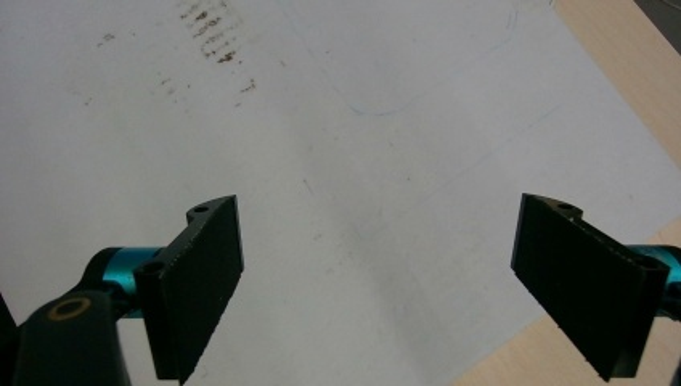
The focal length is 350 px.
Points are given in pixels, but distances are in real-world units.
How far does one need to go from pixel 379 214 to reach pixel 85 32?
292 millimetres

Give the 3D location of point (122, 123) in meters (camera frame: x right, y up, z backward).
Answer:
(-0.177, 0.057, -0.283)

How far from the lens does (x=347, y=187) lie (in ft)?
0.912

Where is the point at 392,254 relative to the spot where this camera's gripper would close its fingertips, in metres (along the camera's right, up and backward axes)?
(0.032, -0.042, -0.158)

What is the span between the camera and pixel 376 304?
26.4cm

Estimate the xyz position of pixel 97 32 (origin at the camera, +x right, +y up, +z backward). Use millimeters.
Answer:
(-207, 136, -295)

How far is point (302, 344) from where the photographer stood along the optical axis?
0.258 meters

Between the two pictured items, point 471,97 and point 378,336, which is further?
point 471,97

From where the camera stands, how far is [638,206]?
0.281 metres

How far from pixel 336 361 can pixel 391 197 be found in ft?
0.425

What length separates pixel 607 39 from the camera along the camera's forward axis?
11.99 inches

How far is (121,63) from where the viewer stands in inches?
11.46

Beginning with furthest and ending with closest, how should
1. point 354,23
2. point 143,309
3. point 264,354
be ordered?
point 354,23 > point 264,354 > point 143,309

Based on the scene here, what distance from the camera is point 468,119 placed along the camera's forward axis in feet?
0.949

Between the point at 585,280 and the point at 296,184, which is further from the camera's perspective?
the point at 296,184

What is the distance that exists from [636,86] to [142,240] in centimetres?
42.8

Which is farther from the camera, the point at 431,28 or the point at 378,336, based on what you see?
the point at 431,28

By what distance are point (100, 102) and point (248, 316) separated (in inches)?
8.35

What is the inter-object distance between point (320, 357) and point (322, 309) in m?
0.034

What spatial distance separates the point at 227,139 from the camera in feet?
0.926

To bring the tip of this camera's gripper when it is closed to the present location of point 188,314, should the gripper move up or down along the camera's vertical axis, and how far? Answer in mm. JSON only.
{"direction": "down", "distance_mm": 19}

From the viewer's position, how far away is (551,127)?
0.290m

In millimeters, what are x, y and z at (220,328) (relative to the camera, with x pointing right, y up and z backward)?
(-89, -101, -259)

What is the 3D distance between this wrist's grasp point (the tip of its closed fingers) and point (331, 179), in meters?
0.168

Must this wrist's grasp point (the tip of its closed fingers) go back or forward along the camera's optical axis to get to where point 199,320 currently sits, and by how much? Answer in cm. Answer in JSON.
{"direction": "back", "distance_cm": 3.6}

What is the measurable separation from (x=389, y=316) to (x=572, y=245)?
0.201 metres

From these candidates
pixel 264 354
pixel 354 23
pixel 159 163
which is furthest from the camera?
pixel 354 23
